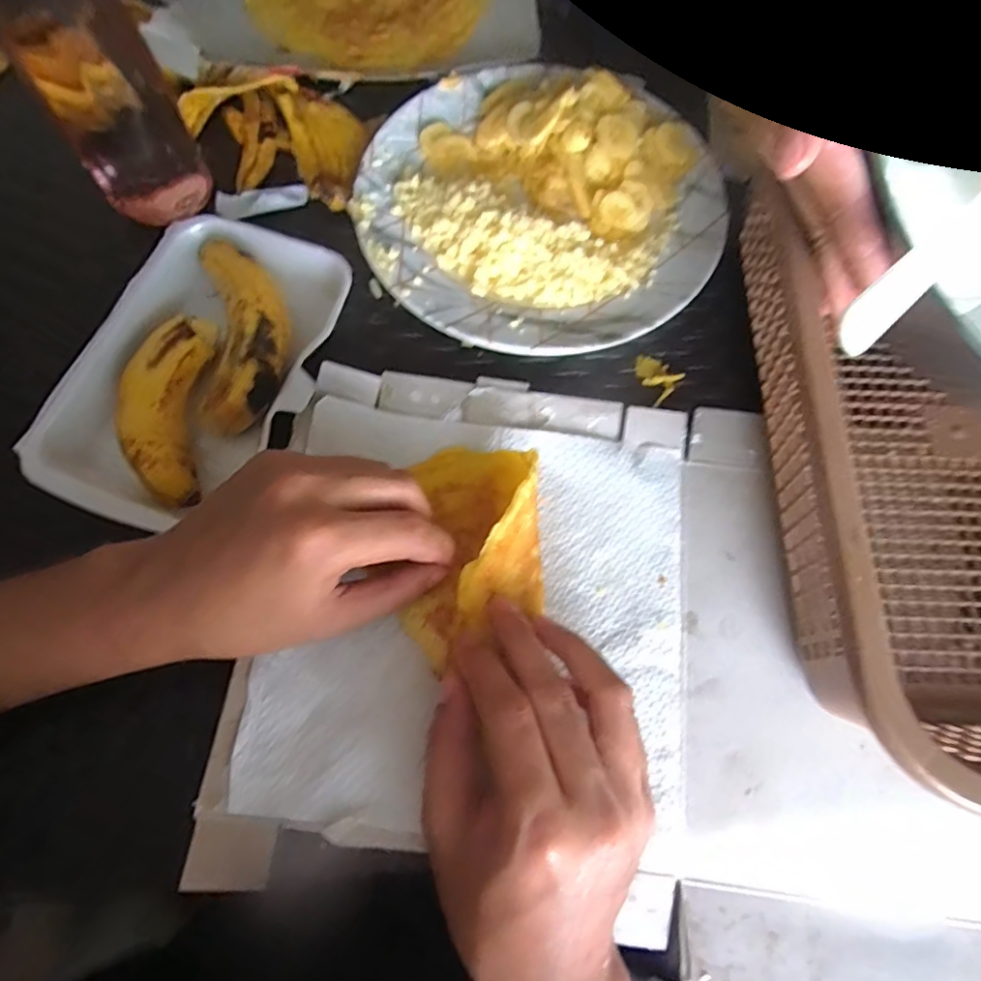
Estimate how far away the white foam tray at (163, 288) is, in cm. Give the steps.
Edges: (290, 236), (93, 514)
Real size ≈ 18.0 cm
Apparent size = √((290 - 93)² + (514 - 236)²) = 341 px
Focal length ≈ 560 px
Depth = focal length · real size / apparent size = 560 · 18.0 / 341 = 29.6 cm
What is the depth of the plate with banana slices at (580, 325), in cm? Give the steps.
Edges: (350, 211), (728, 211)
Real size ≈ 22.7 cm
Apparent size = 728 - 350 = 378 px
Depth = focal length · real size / apparent size = 560 · 22.7 / 378 = 33.6 cm
